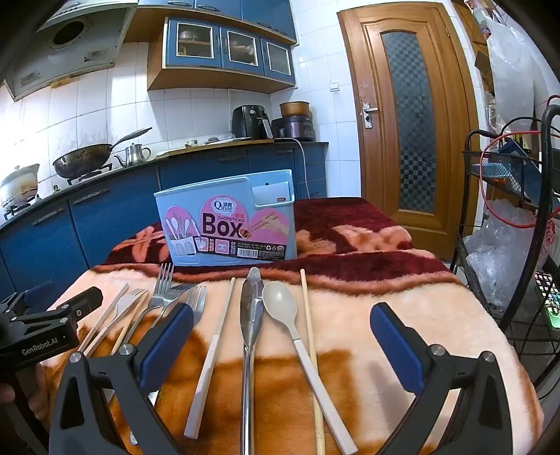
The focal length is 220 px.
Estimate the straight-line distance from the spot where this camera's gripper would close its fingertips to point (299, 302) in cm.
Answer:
6.7

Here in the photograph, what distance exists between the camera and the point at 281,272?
0.243m

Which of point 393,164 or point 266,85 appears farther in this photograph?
point 266,85

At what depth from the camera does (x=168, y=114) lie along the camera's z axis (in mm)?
1047

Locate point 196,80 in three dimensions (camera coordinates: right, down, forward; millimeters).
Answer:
(-533, -1028, 993)

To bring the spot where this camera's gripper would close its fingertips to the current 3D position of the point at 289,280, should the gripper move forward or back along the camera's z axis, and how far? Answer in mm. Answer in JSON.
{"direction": "forward", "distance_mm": 98}

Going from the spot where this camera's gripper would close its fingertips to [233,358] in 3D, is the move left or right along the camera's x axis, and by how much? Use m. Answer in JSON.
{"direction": "left", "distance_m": 0.036}

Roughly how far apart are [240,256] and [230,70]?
4.316 feet

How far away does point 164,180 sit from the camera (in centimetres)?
72.6

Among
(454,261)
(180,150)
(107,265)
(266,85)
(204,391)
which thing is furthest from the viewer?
(266,85)

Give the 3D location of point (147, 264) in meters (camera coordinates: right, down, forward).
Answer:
(-0.214, 0.034, 0.297)

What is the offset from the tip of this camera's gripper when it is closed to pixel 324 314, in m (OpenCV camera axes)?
(0.036, 0.025, 0.044)

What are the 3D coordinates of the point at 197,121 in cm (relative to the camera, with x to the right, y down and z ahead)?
(-56.8, -82.6, 120.9)

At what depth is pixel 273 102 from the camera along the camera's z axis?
5.334ft

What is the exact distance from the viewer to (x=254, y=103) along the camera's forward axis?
1.508 metres

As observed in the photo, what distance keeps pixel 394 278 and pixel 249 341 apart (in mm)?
159

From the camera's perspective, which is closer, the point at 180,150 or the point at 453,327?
the point at 453,327

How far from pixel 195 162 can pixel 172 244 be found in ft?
2.180

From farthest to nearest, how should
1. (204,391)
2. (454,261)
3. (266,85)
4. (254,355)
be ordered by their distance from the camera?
1. (266,85)
2. (454,261)
3. (254,355)
4. (204,391)

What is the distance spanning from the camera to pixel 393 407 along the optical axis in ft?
0.279

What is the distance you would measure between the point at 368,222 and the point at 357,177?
1251 mm

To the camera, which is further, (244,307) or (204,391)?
(244,307)

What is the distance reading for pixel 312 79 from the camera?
131.2 cm

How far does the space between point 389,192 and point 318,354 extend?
4.553 ft

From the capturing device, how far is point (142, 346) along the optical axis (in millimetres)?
62

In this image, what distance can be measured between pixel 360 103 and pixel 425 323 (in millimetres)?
1446

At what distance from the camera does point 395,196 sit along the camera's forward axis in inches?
49.32
